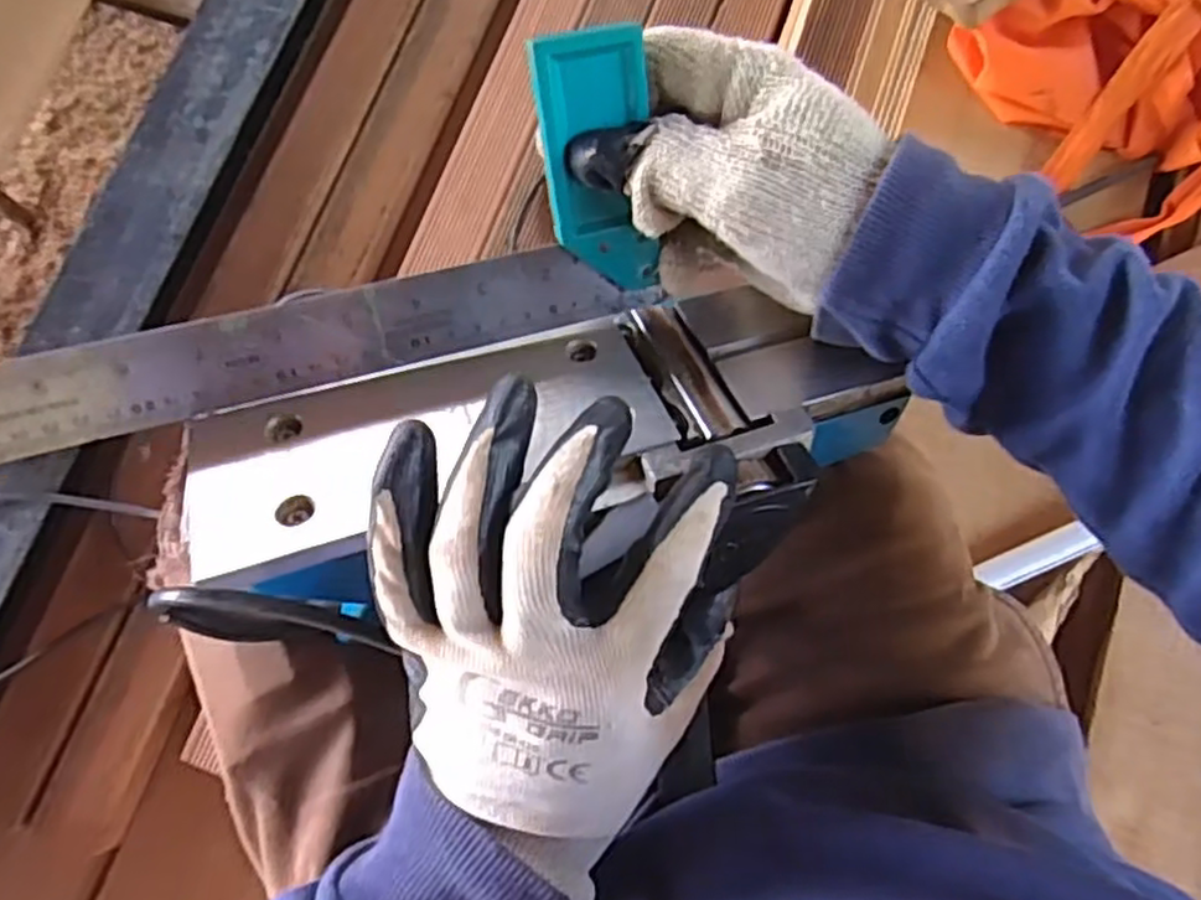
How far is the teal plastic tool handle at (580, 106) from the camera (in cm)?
31.4
